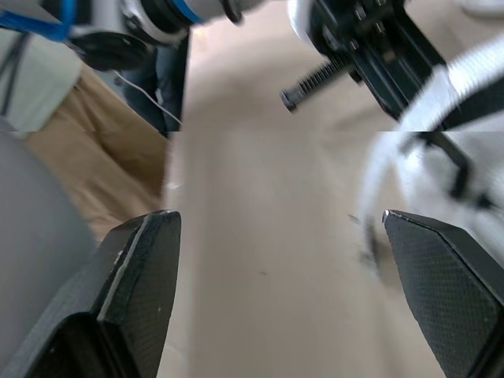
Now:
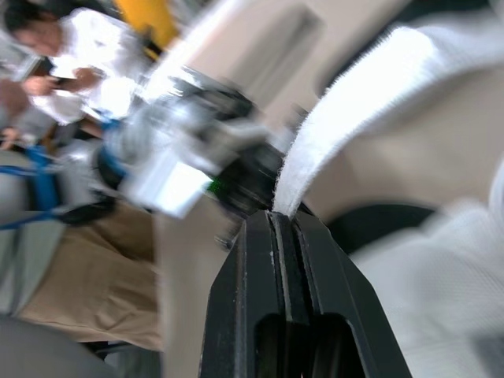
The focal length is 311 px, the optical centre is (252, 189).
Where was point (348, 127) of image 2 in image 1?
moved
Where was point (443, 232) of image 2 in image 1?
out of view
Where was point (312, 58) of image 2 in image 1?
out of view
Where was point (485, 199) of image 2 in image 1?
out of view
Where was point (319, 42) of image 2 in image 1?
out of view
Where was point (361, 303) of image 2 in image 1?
on the gripper
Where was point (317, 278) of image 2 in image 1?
on the gripper
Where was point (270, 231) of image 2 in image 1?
on the gripper
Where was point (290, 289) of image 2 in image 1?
on the gripper
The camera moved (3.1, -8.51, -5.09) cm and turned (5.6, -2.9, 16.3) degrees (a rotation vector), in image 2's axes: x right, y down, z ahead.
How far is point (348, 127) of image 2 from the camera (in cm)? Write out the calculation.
Match in image 1: it moved, so can't triangulate
Depth ≈ 7.6 cm
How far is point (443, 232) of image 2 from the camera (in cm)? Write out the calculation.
Match in image 1: out of view, so can't triangulate
Depth ≈ 18.7 cm
